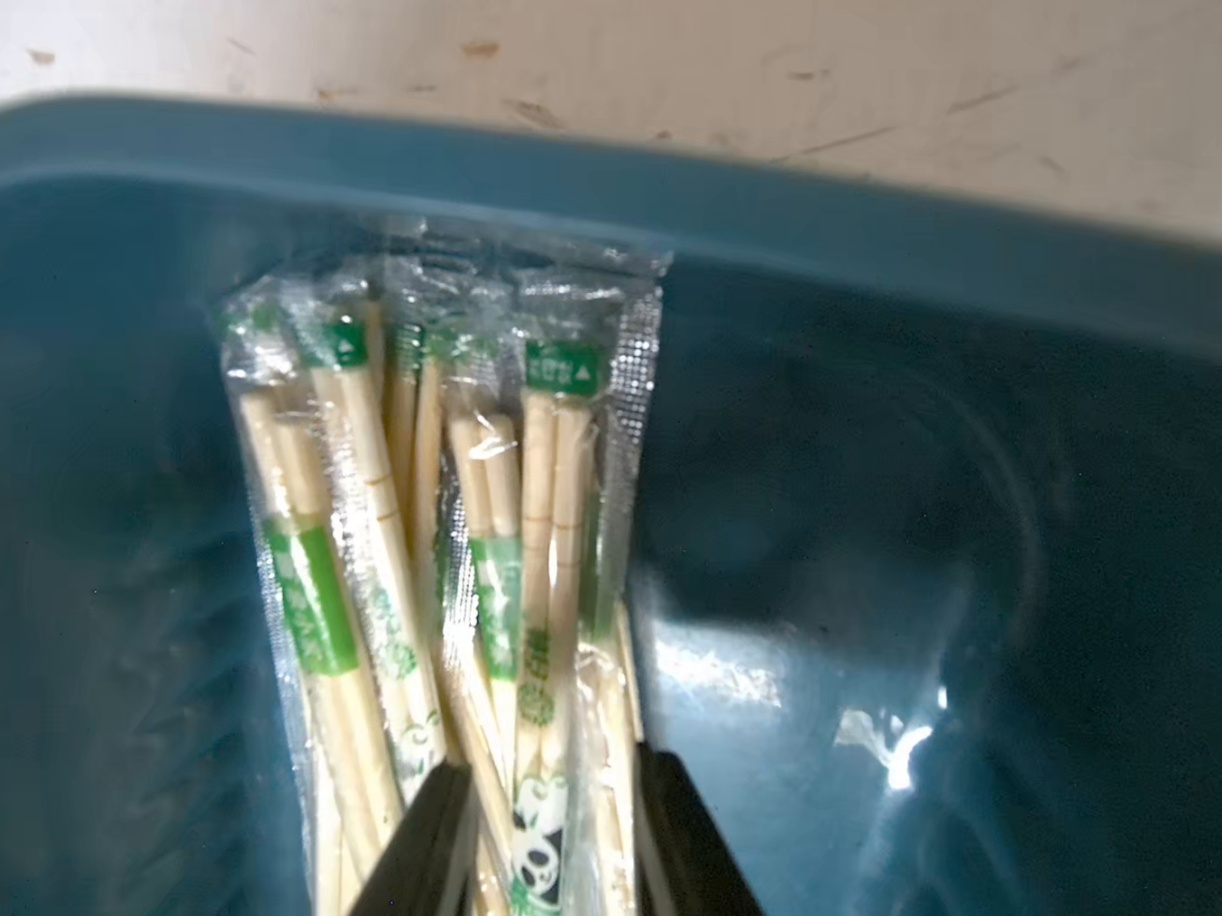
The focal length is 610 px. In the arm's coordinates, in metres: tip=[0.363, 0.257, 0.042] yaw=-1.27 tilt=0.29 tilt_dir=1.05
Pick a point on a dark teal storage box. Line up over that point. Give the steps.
Dark teal storage box: at (1014, 599)
Spot straight below the gripper: (555, 761)
Gap right in the image ≈ 0.071 m
Gap up in the image ≈ 0.029 m
Image right, in the arm's axes = (cos(yaw), sin(yaw)) = (cos(-1.27), sin(-1.27)) = (0.296, -0.955)
Image up, in the arm's axes = (-sin(yaw), cos(yaw)) = (0.955, 0.296)
Move = gap right × image right + gap up × image up = 0.071 × (0.296, -0.955) + 0.029 × (0.955, 0.296) = (0.049, -0.059) m
New position = tip + move = (0.363, 0.257) + (0.049, -0.059) = (0.412, 0.198) m
Length of the move = √(0.049² + (-0.059)²) = 0.077 m
Already lined up (within 0.02 m)? 0.077 ≥ 0.02, so no
